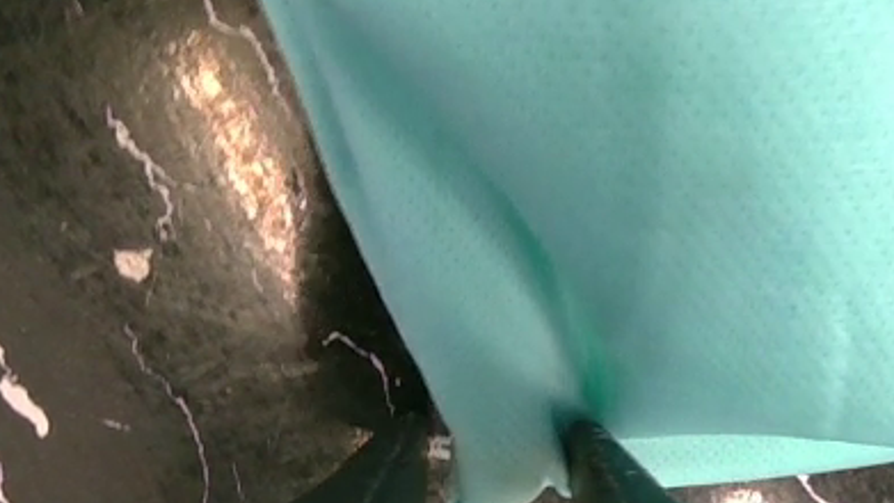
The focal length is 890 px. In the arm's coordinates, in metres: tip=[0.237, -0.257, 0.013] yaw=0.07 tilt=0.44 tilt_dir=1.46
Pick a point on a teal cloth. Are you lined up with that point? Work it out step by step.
Teal cloth: at (771, 117)
Spot straight below the gripper: (492, 446)
Error right in the picture: about 0.031 m
Error up in the picture: about 0.060 m
Picture right, in the arm's axes = (cos(yaw), sin(yaw)) = (cos(0.07), sin(0.07)) = (0.998, 0.070)
Picture up, in the arm's axes = (-sin(yaw), cos(yaw)) = (-0.070, 0.998)
Move = error right * picture right + error up * picture up = 0.031 * (0.998, 0.070) + 0.060 * (-0.070, 0.998) = (0.027, 0.062) m
Goal = tip + move = (0.237, -0.257) + (0.027, 0.062) = (0.264, -0.195) m
Distance to move = sqrt(0.027^2 + 0.062^2) = 0.068 m
Lined up (within 0.02 m)? 0.068 >= 0.02, so no
